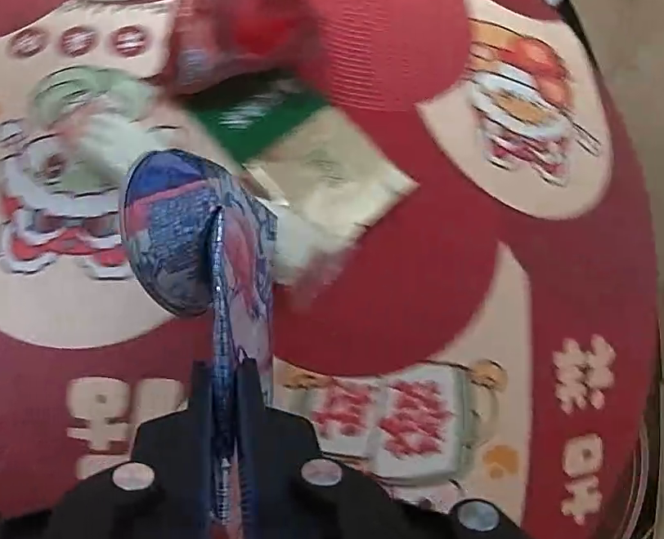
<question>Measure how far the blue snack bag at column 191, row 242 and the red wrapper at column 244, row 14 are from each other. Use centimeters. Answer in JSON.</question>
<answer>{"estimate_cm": 13.1}</answer>
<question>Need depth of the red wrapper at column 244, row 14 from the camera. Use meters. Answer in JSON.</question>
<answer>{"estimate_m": 0.198}</answer>
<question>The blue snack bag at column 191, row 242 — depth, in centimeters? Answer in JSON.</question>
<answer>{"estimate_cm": 12.0}</answer>
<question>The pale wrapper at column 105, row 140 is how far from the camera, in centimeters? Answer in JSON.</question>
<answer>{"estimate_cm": 20.2}</answer>
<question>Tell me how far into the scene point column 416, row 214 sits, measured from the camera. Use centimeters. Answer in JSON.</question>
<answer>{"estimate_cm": 23.7}</answer>
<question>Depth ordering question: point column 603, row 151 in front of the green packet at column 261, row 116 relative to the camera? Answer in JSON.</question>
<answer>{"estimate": false}</answer>
